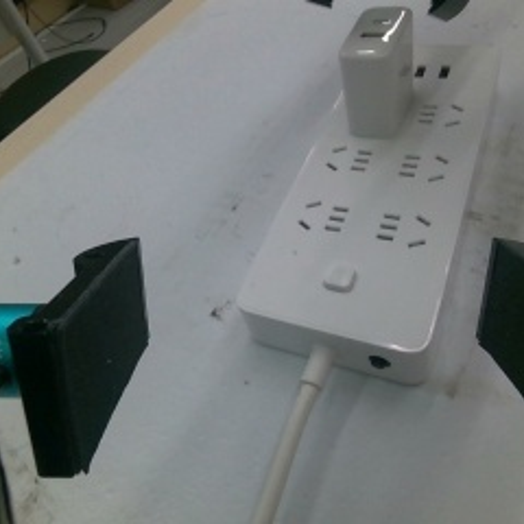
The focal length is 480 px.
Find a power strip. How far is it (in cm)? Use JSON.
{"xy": [346, 280], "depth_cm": 20.4}
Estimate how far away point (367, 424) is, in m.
0.196
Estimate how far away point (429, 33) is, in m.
0.364
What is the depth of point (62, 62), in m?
1.053
